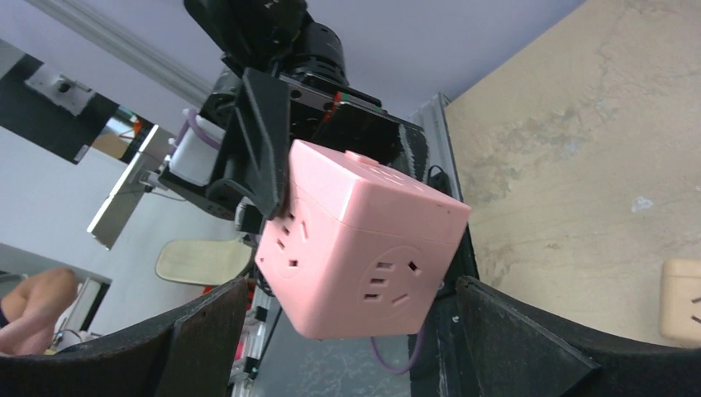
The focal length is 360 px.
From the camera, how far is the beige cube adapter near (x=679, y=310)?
About 24.0cm

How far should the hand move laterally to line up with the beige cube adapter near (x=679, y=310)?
Right 22.0cm

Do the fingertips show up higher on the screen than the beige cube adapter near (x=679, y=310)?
Yes

